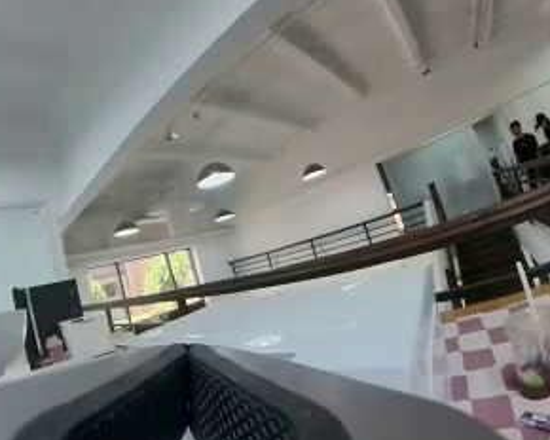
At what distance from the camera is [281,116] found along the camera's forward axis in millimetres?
5501

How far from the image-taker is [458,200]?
5323mm

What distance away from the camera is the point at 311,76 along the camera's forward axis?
15.651 ft

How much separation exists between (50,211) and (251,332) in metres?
3.77

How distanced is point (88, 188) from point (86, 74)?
3.986 feet

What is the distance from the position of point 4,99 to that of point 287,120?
489.9 cm

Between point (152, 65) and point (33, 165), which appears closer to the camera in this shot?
point (152, 65)

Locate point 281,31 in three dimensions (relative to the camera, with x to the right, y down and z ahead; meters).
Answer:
(0.202, -2.456, 3.390)

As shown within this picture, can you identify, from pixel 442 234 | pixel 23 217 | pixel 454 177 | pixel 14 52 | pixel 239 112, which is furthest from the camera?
pixel 454 177

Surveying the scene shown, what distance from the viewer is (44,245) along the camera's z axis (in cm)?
276.5

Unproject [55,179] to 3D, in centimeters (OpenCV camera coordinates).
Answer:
(-285.3, -51.5, 301.3)

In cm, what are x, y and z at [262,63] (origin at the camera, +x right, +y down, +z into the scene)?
(-9.3, -233.6, 398.9)

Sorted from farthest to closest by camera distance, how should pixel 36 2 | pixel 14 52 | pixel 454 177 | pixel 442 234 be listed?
pixel 454 177 → pixel 14 52 → pixel 36 2 → pixel 442 234

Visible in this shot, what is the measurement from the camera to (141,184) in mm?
5423

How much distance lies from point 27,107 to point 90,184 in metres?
1.80

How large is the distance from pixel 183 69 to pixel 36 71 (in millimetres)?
2407

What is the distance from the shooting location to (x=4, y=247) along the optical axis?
2.37 metres

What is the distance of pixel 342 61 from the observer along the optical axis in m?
4.74

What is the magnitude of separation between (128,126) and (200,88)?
695mm

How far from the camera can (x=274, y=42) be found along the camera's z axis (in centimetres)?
348.4

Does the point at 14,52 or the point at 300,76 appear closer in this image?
the point at 14,52

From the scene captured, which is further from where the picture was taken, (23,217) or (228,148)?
(228,148)

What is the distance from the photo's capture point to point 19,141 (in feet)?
8.85
